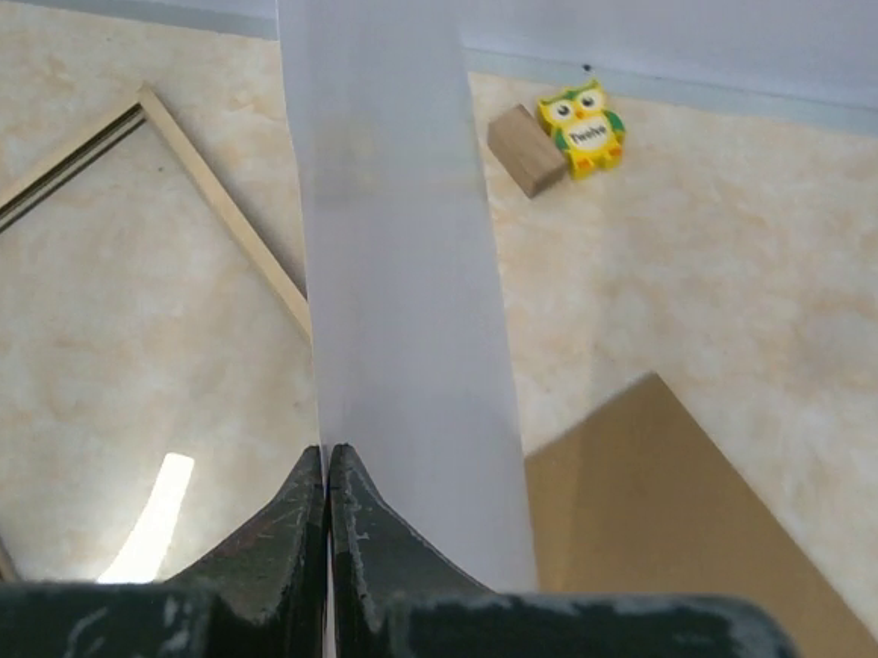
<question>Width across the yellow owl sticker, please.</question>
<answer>48 mm</answer>
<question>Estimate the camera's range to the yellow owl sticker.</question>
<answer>490 mm</answer>
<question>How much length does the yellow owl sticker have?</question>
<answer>69 mm</answer>
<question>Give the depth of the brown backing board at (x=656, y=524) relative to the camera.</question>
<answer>445 mm</answer>
